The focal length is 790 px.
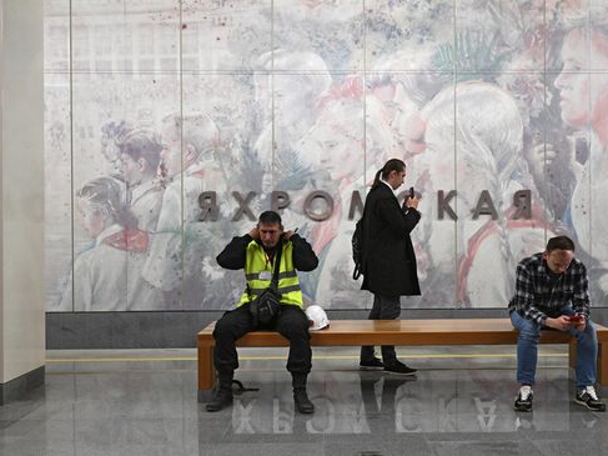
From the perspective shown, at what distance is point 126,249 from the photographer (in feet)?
32.5

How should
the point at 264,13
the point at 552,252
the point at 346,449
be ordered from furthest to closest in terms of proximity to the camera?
1. the point at 264,13
2. the point at 552,252
3. the point at 346,449

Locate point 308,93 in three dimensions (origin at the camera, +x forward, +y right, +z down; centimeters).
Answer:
(988, 6, -169)

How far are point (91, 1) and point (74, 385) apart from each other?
16.1 ft

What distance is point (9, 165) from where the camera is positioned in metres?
6.72

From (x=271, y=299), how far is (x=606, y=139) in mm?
5432

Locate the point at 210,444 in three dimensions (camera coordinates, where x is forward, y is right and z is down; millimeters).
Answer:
(5262, -619, 1432)

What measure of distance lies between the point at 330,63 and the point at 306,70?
312 mm

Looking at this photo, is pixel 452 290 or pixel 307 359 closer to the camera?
pixel 307 359

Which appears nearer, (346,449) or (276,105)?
(346,449)

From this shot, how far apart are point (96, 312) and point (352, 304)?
125 inches

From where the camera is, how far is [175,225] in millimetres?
9915

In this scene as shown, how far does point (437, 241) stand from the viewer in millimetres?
9889

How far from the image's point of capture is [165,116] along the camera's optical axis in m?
9.89

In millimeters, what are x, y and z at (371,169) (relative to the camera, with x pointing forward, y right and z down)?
(9871, 846, -736)

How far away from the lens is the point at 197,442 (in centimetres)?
531

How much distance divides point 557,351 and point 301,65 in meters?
4.63

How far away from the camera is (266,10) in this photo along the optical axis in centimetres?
986

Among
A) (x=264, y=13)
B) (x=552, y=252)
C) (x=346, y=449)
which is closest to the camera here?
(x=346, y=449)

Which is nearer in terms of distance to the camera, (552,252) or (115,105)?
(552,252)

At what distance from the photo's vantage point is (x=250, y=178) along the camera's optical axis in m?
9.89

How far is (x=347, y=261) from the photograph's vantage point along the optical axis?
9.90 m

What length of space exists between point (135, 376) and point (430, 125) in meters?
4.70
